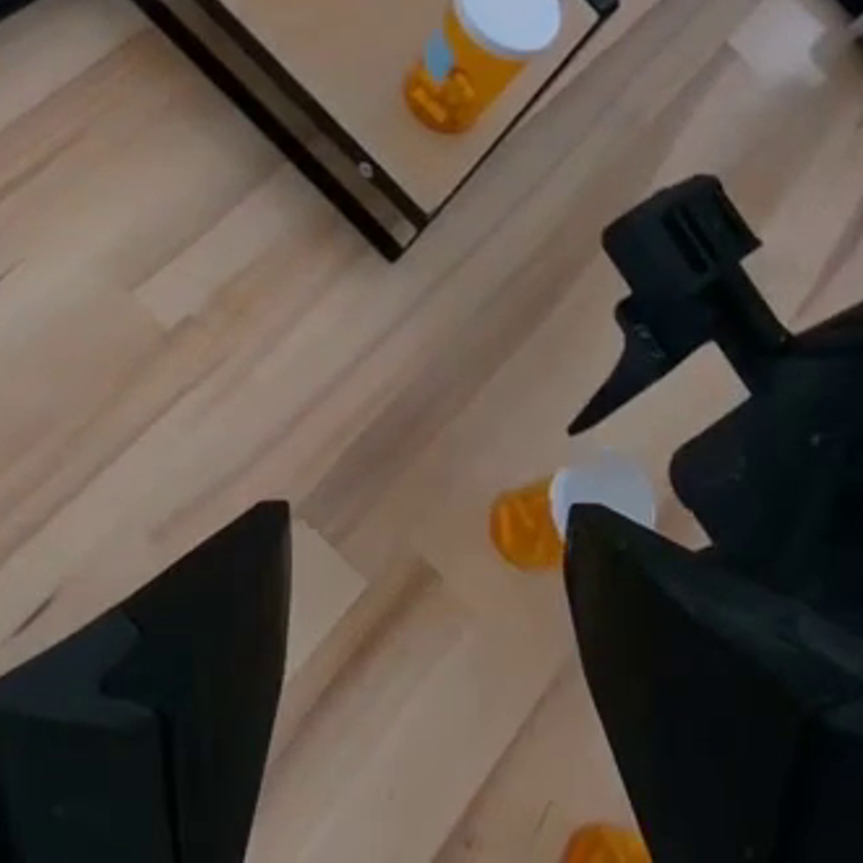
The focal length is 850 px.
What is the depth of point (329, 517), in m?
0.367
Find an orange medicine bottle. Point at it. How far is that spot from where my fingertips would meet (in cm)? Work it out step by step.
Where the fingertips would meet: at (443, 550), depth ≈ 11.0 cm
Orange medicine bottle: at (501, 19), depth ≈ 32.5 cm
Forward = object depth - fingertip depth = 32.5 - 11.0 = 21.5 cm
Right of the fingertips ≈ 4.3 cm
Down from the fingertips ≈ -16.7 cm
Straight-line distance = √(forward² + right² + down²) = √(21.5² + 4.3² + (-16.7)²) = 27.6 cm
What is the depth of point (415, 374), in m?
0.399
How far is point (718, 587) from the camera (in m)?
0.081
